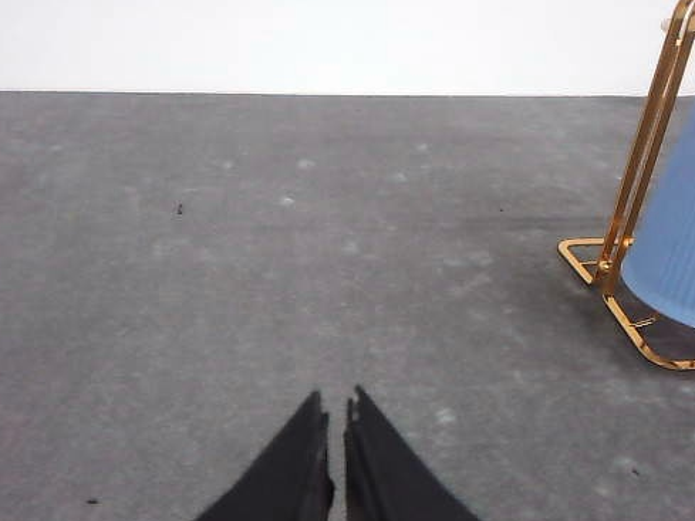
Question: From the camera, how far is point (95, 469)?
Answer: 0.260 m

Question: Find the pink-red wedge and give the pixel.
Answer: pink-red wedge not found

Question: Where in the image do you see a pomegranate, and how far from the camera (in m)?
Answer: no pomegranate visible

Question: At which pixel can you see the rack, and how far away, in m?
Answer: (654, 115), 0.329 m

